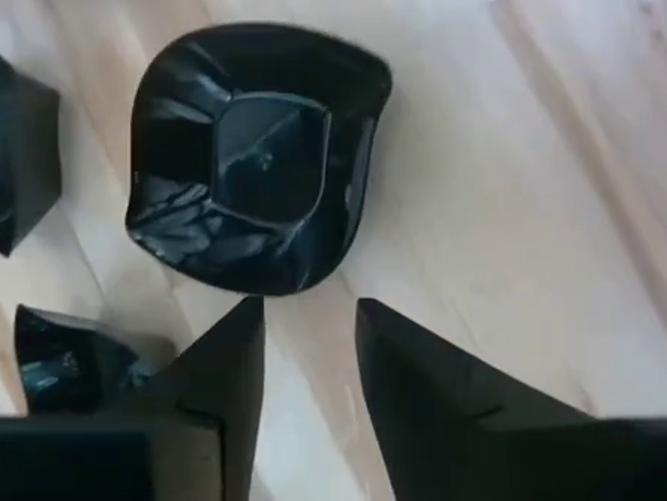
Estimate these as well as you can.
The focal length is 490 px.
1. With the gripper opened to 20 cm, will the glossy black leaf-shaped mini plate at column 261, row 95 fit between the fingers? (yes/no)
Yes.
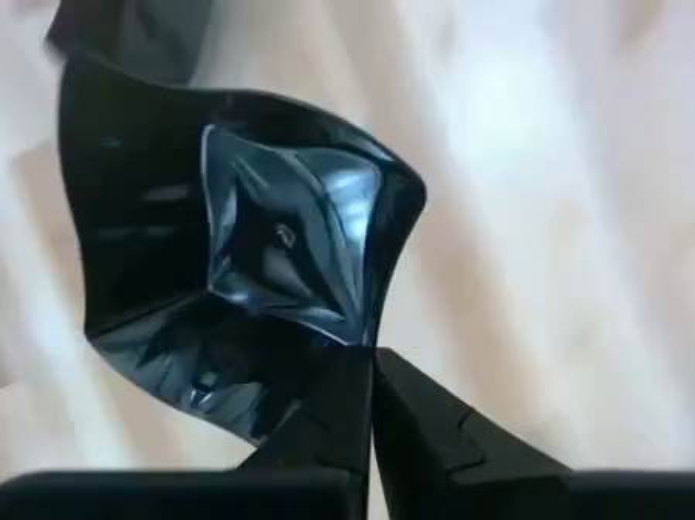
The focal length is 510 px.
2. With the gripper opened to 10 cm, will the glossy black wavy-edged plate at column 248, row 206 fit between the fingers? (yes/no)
Yes.
